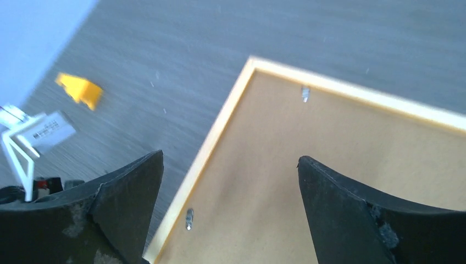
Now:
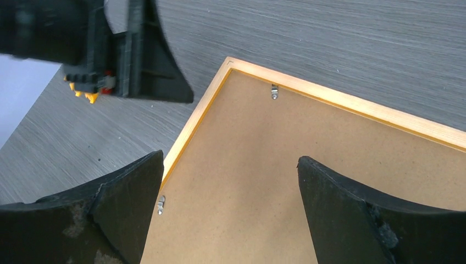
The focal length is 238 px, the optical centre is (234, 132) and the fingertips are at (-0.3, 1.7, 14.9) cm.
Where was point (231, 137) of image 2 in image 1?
[262, 142]
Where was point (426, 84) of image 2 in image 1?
[461, 81]
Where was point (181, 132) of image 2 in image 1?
[205, 140]
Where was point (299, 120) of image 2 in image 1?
[335, 122]
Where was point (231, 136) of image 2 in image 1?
[262, 141]
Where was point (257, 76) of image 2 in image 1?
[284, 75]
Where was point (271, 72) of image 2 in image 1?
[298, 72]
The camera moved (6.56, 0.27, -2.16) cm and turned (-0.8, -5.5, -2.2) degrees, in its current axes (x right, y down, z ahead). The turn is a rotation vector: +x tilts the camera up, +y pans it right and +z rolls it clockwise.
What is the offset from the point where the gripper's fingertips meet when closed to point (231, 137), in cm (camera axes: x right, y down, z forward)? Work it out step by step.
Match in image 1: (262, 142)
Lens distortion: small
Corrected for the turn = (262, 142) rotated by (0.8, 5.5, 2.2) degrees = (285, 140)
Shift in x = 285 - 231 = 54 px
Pixels from centre = 285 - 234 = 51 px
Depth = (focal length * move right - pixels from centre * move ahead) / shift = (238 * 6.56 - 51 * (-2.16)) / 54 = (1561.28 - (-110.16)) / 54 = 1671.44 / 54 = 31.0 cm
Right of the camera = (x - centre x) * depth / focal length = (231 - 234) * 31.0 / 238 = -0.4 cm
Down from the camera = (y - centre y) * depth / focal length = (137 - 132) * 31.0 / 238 = 0.7 cm
From the fingertips = (right, down, depth) - fingertips = (-0.4, 0.7, 31.0) - (-0.3, 1.7, 14.9) = (-0.1, -1.0, 16.1) cm
Is that point where the fingertips would close? no
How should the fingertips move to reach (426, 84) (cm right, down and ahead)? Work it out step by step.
Match in image 1: (461, 81)
Lens distortion: small
Corrected for the turn = (461, 81) rotated by (0.8, 5.5, 2.2) degrees = (512, 82)
Shift in x = 512 - 426 = 86 px
Pixels from centre = 512 - 234 = 278 px
Depth = (focal length * move right - pixels from centre * move ahead) / shift = (238 * 6.56 - 278 * (-2.16)) / 86 = (1561.28 - (-600.48)) / 86 = 2161.76 / 86 = 25.1 cm
Right of the camera: about 20.5 cm
Down from the camera: about -5.2 cm
From the fingertips = (right, down, depth) - fingertips = (20.5, -5.2, 25.1) - (-0.3, 1.7, 14.9) = (20.8, -6.9, 10.2) cm
Is that point where the fingertips would close? no
